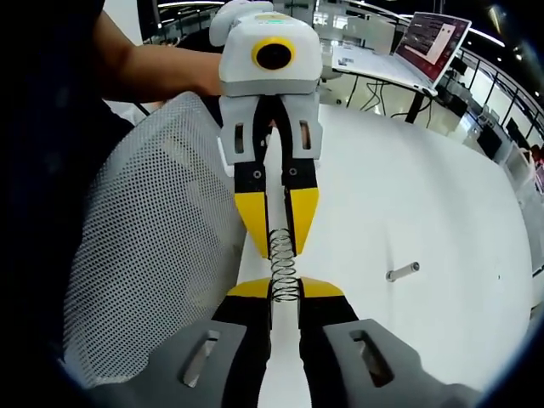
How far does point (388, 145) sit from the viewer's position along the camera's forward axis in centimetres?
34.3

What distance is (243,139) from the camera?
0.123 metres

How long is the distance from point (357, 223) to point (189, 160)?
0.775ft

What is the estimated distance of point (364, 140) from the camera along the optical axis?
34.7cm

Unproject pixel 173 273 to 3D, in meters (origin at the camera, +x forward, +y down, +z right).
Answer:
(0.167, 0.080, -0.118)

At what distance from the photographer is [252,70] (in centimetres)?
10.1

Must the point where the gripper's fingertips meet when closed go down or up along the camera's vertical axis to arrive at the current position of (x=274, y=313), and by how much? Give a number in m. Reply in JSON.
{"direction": "down", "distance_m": 0.067}

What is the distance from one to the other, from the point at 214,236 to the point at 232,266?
5.2 cm

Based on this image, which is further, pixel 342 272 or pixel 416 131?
pixel 416 131

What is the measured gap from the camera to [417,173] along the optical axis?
0.297m

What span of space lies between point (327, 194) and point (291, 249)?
6.60 inches

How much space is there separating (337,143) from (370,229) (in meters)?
0.191

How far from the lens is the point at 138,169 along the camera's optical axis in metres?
0.130

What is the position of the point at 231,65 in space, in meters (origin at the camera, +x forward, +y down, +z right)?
(0.095, -0.094, -0.033)

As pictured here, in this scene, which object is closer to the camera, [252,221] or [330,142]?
[252,221]

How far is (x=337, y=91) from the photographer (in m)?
2.155

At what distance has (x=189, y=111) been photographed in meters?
0.167

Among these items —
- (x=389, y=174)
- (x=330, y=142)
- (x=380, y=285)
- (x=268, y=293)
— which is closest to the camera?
(x=268, y=293)

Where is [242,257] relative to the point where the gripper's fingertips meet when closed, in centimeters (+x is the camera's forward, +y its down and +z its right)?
(9.4, 1.0, -5.0)

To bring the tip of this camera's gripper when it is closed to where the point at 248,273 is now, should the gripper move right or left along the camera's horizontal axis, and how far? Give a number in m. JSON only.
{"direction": "left", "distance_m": 0.042}

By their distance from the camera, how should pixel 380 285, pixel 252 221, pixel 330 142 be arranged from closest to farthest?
1. pixel 252 221
2. pixel 380 285
3. pixel 330 142

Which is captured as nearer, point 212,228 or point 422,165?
point 212,228

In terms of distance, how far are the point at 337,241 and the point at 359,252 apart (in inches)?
1.32

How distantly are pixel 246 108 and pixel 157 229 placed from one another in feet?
0.473

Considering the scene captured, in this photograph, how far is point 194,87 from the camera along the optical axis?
0.571 feet

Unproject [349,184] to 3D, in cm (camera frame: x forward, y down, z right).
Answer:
(28.0, -2.8, 11.6)

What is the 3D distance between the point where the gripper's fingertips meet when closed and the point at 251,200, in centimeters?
6.7
